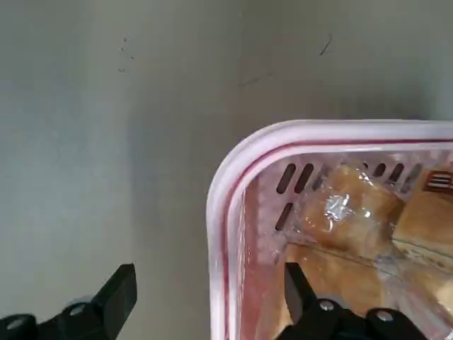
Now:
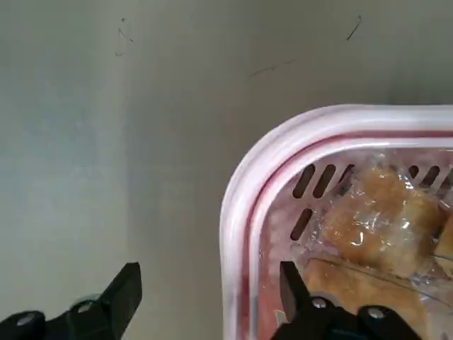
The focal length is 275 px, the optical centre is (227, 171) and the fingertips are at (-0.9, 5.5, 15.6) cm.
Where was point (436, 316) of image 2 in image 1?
[390, 288]
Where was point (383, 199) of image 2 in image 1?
[348, 192]
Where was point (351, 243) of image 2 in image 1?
[322, 230]
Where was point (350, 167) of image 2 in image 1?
[325, 166]
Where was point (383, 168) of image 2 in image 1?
[348, 166]
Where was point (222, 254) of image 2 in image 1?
[210, 241]
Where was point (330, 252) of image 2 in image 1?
[304, 238]
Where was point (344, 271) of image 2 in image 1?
[316, 254]
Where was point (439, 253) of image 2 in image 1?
[397, 237]
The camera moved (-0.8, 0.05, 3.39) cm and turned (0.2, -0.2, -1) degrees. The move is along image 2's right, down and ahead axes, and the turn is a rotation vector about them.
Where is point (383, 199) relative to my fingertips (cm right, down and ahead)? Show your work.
Match in image 1: (348, 192)
Lens distortion: small
Without the rotation = (348, 192) rotated by (-0.2, 0.2, 1) degrees = (349, 195)
Disparity in x = 349 - 383 = -34 px
Pixels from centre = 349 - 227 = 122 px
Depth = (focal length * move right - pixels from centre * move ahead) / disparity = (275 * (-0.8) - 122 * 3.39) / (-34) = (-220 - 413.58) / (-34) = -633.58 / (-34) = 18.6 cm
Right of the camera = (x - centre x) * depth / focal length = (383 - 227) * 18.6 / 275 = 10.6 cm
Down from the camera = (y - centre y) * depth / focal length = (199 - 171) * 18.6 / 275 = 1.9 cm
From the fingertips = (right, down, depth) - fingertips = (10.6, 1.9, 18.6) - (-0.9, 5.5, 15.6) = (11.5, -3.6, 3.0) cm
Between the fingers? no
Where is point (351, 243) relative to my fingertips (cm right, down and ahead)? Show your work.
Match in image 1: (322, 230)
Lens distortion: small
Without the rotation = (322, 230) rotated by (-0.2, 0.2, 1) degrees = (322, 233)
Disparity in x = 322 - 351 = -29 px
Pixels from centre = 322 - 227 = 95 px
Depth = (focal length * move right - pixels from centre * move ahead) / disparity = (275 * (-0.8) - 95 * 3.39) / (-29) = (-220 - 322.05) / (-29) = -542.05 / (-29) = 18.7 cm
Right of the camera = (x - centre x) * depth / focal length = (351 - 227) * 18.7 / 275 = 8.4 cm
Down from the camera = (y - centre y) * depth / focal length = (243 - 171) * 18.7 / 275 = 4.9 cm
From the fingertips = (right, down, depth) - fingertips = (8.4, 4.9, 18.7) - (-0.9, 5.5, 15.6) = (9.3, -0.6, 3.1) cm
Between the fingers? no
